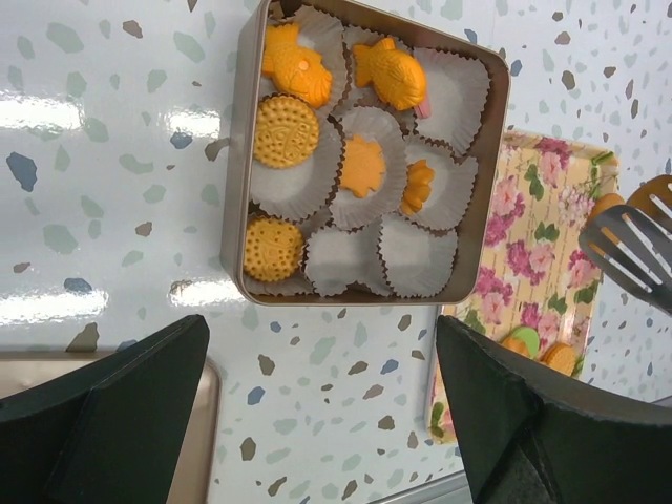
Suppose two copies of the green cookie at (523, 333) slid sideways at the same speed in opposite directions. Which way, right or left, is the one that exits the photo last going?
A. left
B. right
-> A. left
If a background remover erased everything farther away than the nearer of the orange cookie at (274, 242) and the green cookie at (523, 333), would the orange cookie at (274, 242) be erased?
A. no
B. yes
-> A. no
If my eyes are on the paper cup at (418, 257) and I'm where the camera is, should I glance left or right to spot the green cookie at (523, 333)?
A. left
B. right
-> B. right
If the photo is cropped starting at the upper edge, would the paper cup at (418, 257) be removed before the green cookie at (523, 333)?
A. yes
B. no
-> A. yes
Put a dot at the midpoint of the orange cookie at (274, 242) and the paper cup at (418, 257): is the paper cup at (418, 257) to the dot's left or right?
A. left
B. right
-> B. right
Measuring in pixels up from the bottom edge of the photo, is the green cookie at (523, 333) at a lesser height than the paper cup at (418, 257)?
A. no
B. yes
-> B. yes
